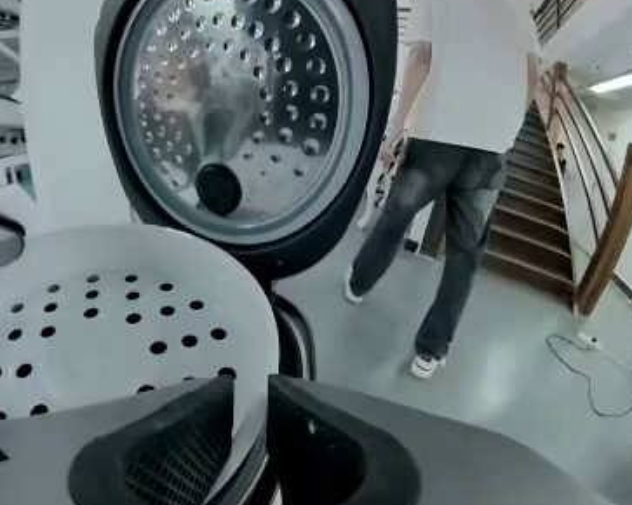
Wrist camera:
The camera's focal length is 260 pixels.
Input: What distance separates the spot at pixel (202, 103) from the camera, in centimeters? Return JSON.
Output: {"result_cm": 17.5}
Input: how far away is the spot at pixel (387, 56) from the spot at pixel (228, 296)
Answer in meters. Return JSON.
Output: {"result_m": 0.162}
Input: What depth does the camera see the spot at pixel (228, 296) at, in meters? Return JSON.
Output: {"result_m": 0.149}
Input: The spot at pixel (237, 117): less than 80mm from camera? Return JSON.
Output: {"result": false}
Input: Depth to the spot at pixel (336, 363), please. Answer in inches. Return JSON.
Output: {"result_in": 44.9}
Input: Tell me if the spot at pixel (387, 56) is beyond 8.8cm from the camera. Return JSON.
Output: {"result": true}
